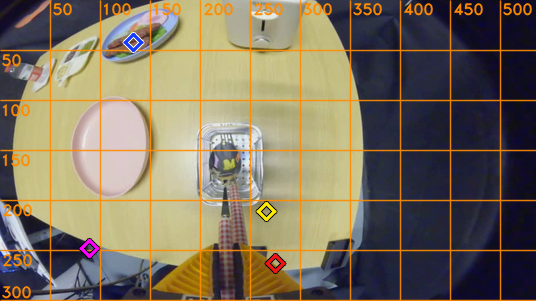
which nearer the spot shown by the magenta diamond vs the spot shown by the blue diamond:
spot shown by the blue diamond
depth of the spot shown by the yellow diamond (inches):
12
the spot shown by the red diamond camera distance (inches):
12
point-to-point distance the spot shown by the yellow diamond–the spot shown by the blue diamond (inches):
19
